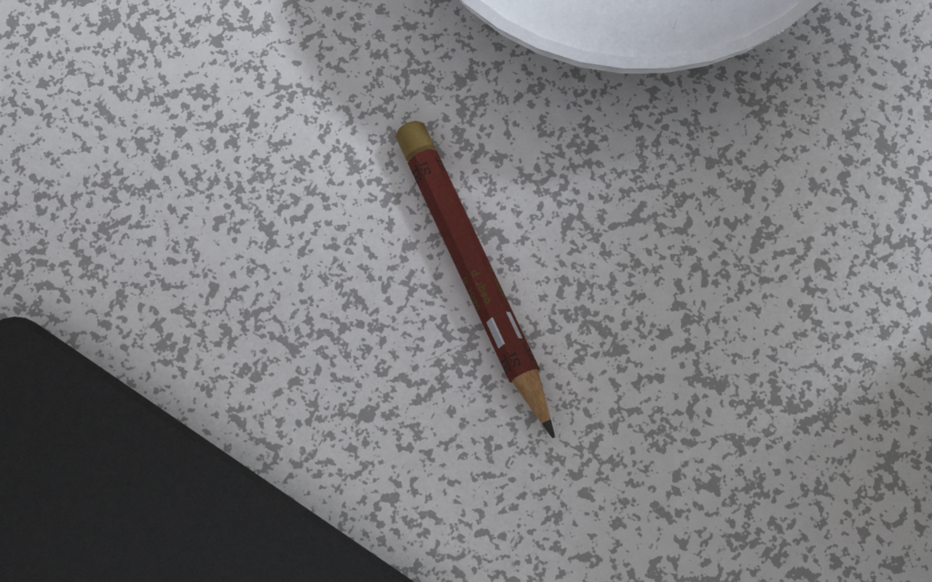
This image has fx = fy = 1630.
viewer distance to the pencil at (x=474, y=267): 389 mm.
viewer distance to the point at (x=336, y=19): 417 mm.
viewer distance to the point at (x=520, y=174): 404 mm.
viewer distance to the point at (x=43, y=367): 378 mm.
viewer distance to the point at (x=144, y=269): 397 mm.
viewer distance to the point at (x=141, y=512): 368 mm.
